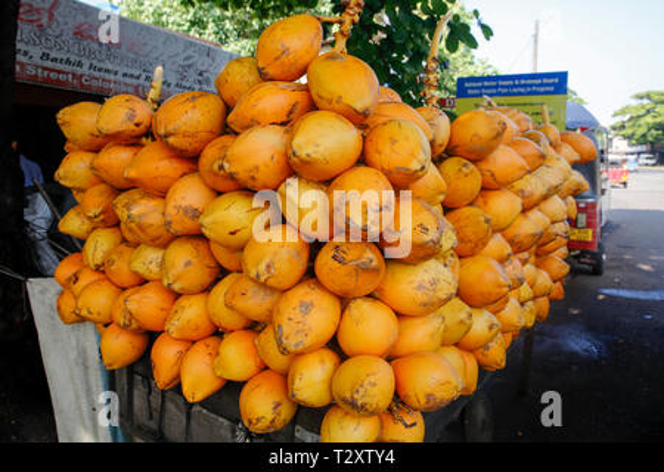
the parked vehicle at 593,196 depth estimate: 4.70 metres
